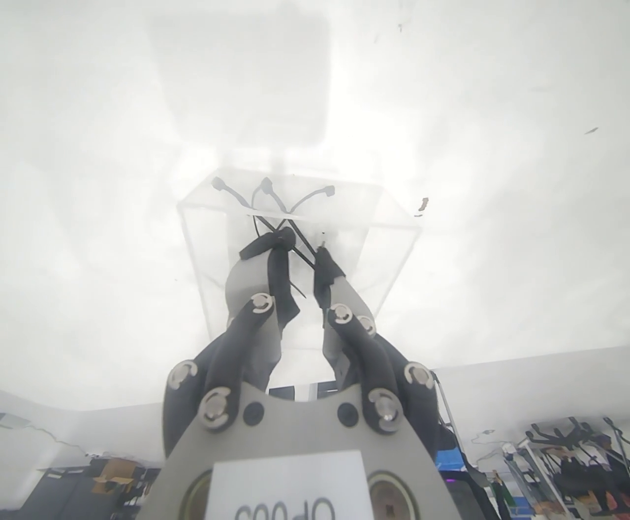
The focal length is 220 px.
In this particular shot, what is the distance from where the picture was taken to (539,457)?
2.873m

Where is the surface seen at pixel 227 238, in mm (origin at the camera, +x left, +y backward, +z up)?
(47, -137, 13)

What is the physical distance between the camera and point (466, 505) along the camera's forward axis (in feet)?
3.939

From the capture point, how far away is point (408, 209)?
0.418 ft

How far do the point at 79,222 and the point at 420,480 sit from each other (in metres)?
0.190

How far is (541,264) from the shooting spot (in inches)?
6.11

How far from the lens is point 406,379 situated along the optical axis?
71 millimetres

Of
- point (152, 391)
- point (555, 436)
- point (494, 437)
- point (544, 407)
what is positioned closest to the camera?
point (152, 391)

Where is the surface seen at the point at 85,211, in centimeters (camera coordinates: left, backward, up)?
(12.4, -12.5, 2.7)

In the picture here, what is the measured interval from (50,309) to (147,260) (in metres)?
0.109

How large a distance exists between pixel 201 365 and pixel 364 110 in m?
0.122

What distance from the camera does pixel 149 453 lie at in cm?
316.9

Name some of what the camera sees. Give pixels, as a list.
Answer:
- small clear box [394,246]

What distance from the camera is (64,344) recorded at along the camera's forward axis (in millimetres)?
206

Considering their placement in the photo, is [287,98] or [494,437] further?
[494,437]

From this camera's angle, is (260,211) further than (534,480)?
No

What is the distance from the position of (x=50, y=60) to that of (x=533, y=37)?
18.8 centimetres

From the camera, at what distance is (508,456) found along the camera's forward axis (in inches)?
124.41
